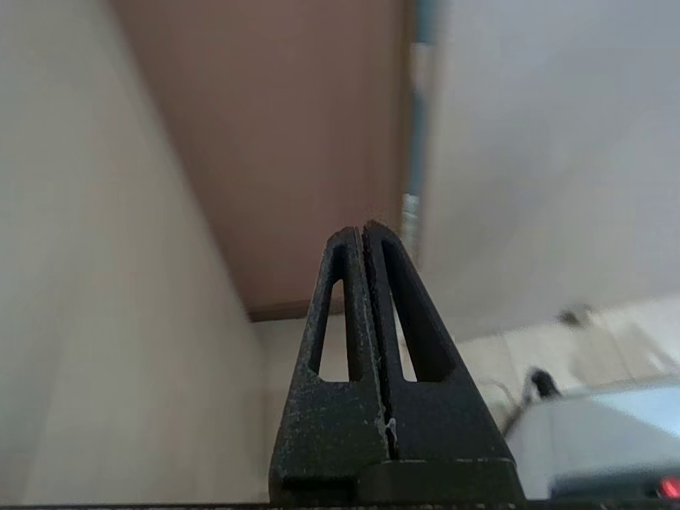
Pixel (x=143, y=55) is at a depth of 52.5 cm.
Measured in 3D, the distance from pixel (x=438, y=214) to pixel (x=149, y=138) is 34.9 cm.
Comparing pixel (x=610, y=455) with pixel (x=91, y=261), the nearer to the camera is pixel (x=91, y=261).
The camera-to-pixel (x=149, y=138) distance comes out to 49.1 cm.
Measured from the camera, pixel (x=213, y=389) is 54.8 cm away.
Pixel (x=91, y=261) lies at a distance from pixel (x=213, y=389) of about 27.9 cm.
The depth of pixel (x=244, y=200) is 70.8 cm.
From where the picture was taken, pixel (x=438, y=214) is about 58.7 cm away.
